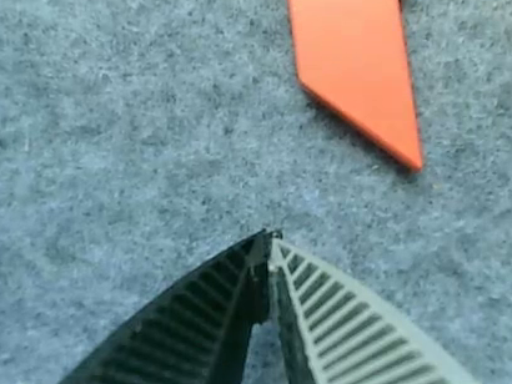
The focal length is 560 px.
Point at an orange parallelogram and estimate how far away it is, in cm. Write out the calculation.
Position in the image: (347, 30)
Endpoints: (293, 34), (402, 18)
Span in the image = sqrt((402 - 293)**2 + (34 - 18)**2) = 110 px
Actual span ~ 2.5 cm
Distance = focal length * actual span / span in the image = 560 * 2.5 / 110 = 12.7 cm
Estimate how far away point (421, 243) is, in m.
0.134
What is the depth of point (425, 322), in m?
0.133
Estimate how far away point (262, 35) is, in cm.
13.8
